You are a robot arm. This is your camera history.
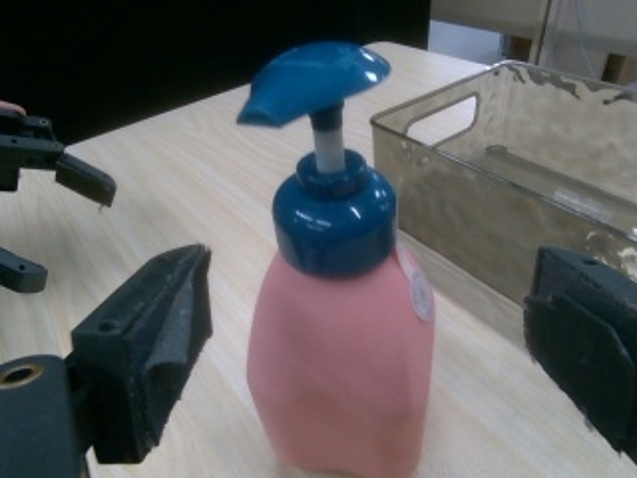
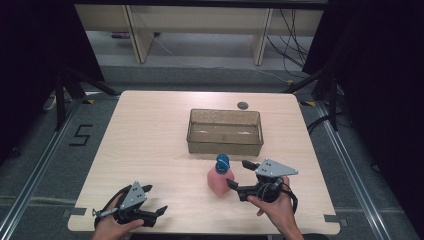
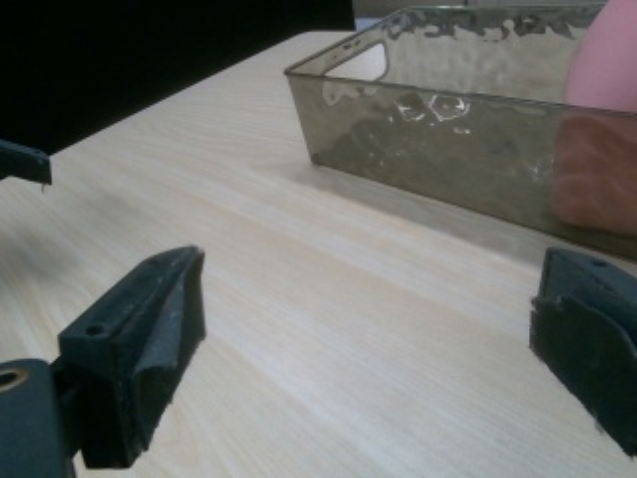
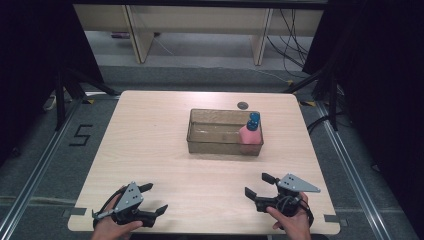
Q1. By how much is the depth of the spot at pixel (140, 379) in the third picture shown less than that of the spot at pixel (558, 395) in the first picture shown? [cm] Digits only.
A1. 13.9

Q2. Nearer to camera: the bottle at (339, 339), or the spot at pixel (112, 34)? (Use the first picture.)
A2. bottle at (339, 339)

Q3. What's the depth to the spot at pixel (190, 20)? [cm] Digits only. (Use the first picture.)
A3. 90.1

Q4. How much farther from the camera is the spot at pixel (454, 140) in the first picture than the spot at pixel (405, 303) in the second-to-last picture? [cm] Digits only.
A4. 12.5

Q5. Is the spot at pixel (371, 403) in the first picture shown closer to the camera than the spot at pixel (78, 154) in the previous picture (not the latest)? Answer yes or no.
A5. yes

